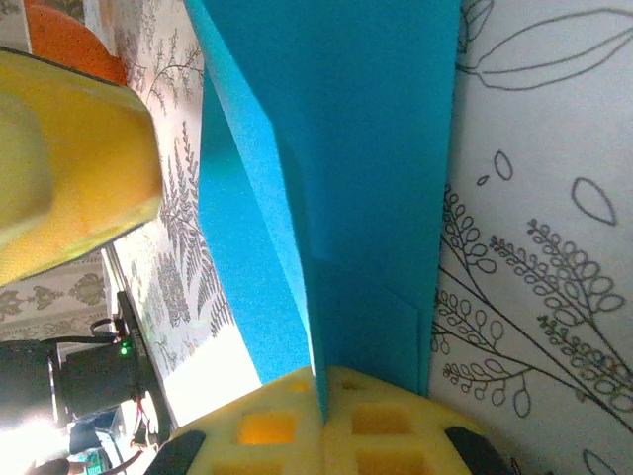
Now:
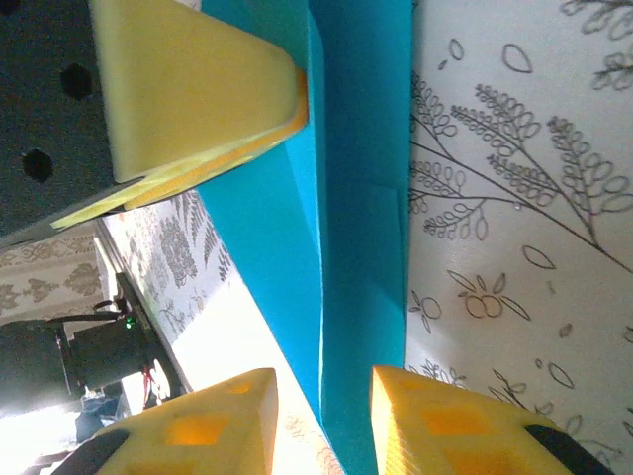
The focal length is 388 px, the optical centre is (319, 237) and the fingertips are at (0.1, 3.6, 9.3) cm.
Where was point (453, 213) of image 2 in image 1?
[483, 369]
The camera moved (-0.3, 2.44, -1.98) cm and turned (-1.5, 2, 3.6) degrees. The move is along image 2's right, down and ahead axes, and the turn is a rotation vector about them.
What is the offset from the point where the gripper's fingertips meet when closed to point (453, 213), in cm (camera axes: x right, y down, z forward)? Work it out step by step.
In image 1: (483, 369)
Lens distortion: small
Corrected for the turn = (483, 369) rotated by (1.5, -2, -3.6) degrees = (473, 346)
Disparity in y = 346 - 213 = 133 px
Pixels from centre = 346 - 237 = 109 px
Depth = (focal length * move down - pixels from centre * move ahead) / disparity = (388 * 2.44 - 109 * (-1.98)) / 133 = (946.72 - (-215.82)) / 133 = 1162.54 / 133 = 8.7 cm
Right of the camera = (x - centre x) * depth / focal length = (453 - 319) * 8.7 / 388 = 3.0 cm
Down from the camera = (y - centre y) * depth / focal length = (213 - 237) * 8.7 / 388 = -0.5 cm
Offset = (right, down, depth) - fingertips = (3.0, -0.5, 8.7) - (0.1, 3.6, 9.3) = (2.9, -4.1, -0.6) cm
If I closed now, would that point be between the fingertips? no
